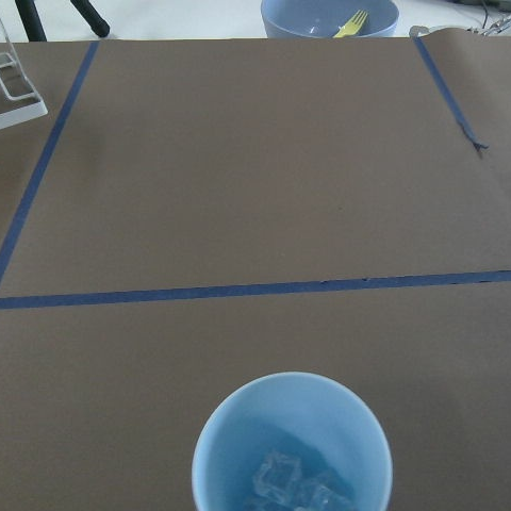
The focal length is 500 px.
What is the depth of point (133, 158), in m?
0.451
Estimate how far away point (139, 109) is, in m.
0.504
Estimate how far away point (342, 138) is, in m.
0.480
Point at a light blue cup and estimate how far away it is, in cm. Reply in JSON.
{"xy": [291, 445], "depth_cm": 24.1}
